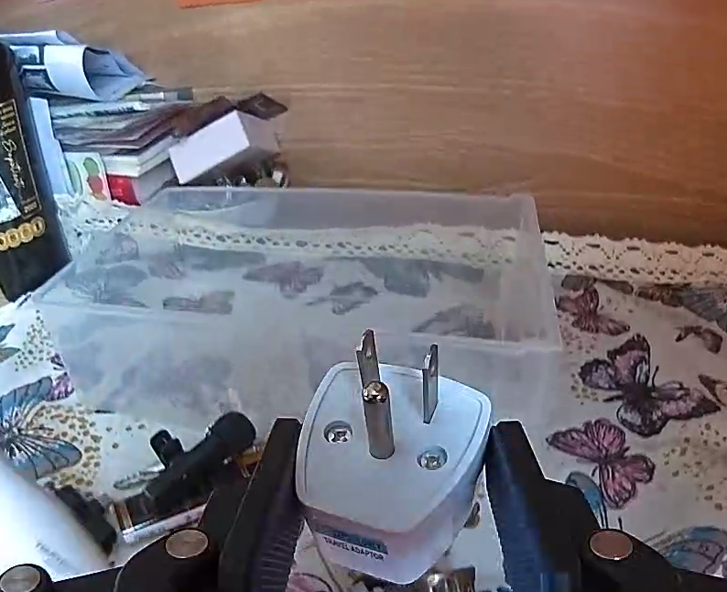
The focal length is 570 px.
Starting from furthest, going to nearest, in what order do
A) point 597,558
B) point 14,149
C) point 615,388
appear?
1. point 14,149
2. point 615,388
3. point 597,558

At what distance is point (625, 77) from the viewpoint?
1.312 feet

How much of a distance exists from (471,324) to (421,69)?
22.6 cm

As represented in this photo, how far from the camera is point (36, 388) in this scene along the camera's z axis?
306 mm

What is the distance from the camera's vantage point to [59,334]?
26.3 cm

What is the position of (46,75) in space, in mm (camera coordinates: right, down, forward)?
(-261, -179, 384)

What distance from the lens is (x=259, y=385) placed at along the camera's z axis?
25.1 centimetres

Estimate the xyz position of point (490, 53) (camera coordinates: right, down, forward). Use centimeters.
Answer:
(10.1, -19.7, 42.1)

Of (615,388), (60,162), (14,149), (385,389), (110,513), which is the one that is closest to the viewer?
(385,389)

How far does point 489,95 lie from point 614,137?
111 millimetres

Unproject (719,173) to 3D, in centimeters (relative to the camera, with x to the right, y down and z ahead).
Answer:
(30.6, -10.7, 41.2)

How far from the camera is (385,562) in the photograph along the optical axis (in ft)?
0.328

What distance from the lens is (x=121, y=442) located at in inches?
10.60

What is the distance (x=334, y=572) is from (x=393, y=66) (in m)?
0.386

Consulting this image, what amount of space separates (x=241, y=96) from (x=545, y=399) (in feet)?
1.294

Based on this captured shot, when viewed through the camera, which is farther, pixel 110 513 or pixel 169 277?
pixel 169 277

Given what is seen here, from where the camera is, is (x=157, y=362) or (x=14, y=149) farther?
(x=14, y=149)

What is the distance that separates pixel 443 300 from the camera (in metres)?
0.377

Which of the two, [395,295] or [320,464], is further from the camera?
[395,295]

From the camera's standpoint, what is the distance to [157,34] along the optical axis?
18.55 inches

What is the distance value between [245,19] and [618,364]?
1.335 feet

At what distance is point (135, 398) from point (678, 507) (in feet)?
0.882

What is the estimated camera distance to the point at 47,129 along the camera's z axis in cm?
39.5
